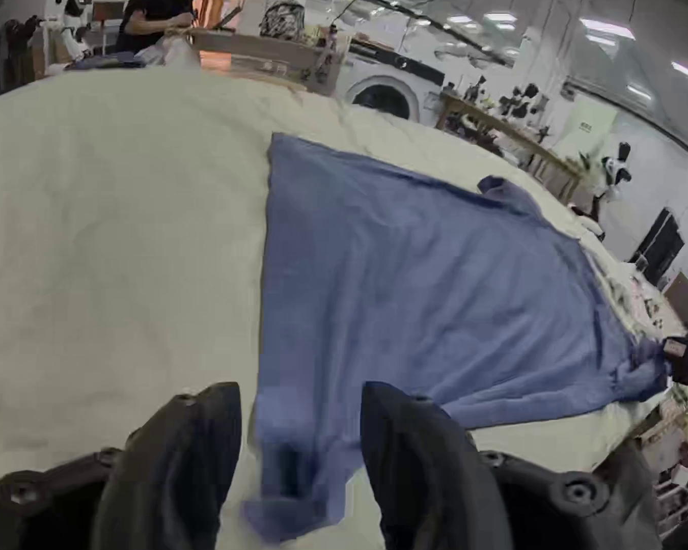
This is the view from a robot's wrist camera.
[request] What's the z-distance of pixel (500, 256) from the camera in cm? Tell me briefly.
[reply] Estimated at 39.5 centimetres.
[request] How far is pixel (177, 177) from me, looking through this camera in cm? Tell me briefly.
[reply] It's 26.4 centimetres away.
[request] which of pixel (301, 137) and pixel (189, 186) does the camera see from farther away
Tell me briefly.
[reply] Pixel (301, 137), by depth.
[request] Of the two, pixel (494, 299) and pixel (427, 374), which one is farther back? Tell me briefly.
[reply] Pixel (494, 299) is the farther one.
